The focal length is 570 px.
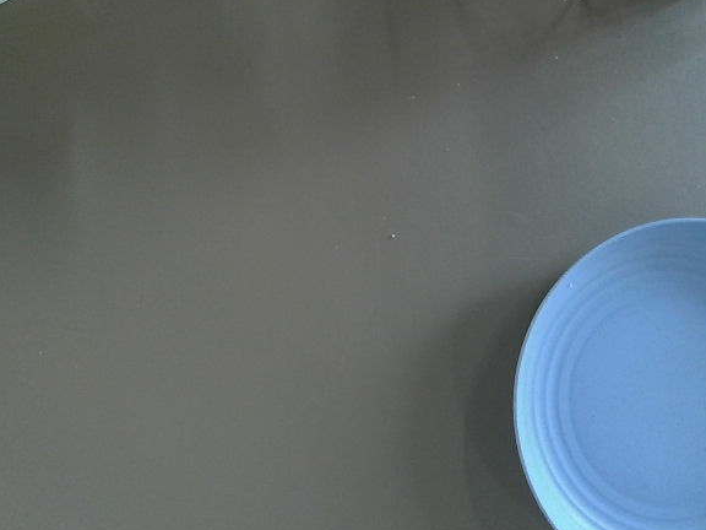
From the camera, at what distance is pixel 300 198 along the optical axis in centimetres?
35.8

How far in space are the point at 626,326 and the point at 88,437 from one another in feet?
1.108

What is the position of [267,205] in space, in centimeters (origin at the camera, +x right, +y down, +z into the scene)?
(-5.3, -3.7, 35.6)

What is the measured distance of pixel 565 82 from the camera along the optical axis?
1.236 feet

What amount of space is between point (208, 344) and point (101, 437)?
0.272 ft

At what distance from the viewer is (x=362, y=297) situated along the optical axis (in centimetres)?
35.5

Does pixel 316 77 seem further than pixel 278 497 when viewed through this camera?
Yes

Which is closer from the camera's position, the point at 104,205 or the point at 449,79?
the point at 104,205

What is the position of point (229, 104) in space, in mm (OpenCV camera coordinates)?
(-77, -100, 359)

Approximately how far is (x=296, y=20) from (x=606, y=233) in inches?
9.56

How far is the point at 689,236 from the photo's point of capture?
13.62 inches

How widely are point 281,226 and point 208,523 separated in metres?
0.183

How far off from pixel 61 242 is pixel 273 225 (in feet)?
0.419

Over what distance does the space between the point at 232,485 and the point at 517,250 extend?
22.8 centimetres

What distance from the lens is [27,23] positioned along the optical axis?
0.355m

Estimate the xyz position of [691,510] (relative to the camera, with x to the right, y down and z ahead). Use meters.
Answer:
(0.211, 0.153, 0.351)

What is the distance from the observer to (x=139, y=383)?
34.1 centimetres

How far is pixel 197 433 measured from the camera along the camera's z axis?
34.1 centimetres

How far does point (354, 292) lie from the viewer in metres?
0.355

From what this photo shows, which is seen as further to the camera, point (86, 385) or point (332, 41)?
point (332, 41)

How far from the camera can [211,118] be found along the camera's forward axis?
0.358 m
